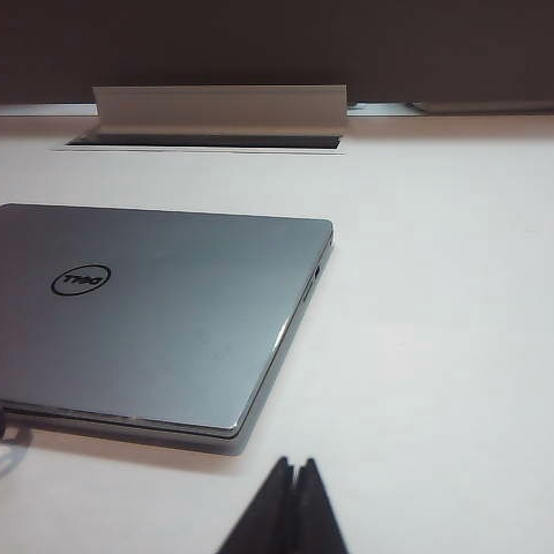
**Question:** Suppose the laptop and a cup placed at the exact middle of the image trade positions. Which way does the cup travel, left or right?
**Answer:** Left.

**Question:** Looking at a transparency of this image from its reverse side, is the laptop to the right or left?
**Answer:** Right.

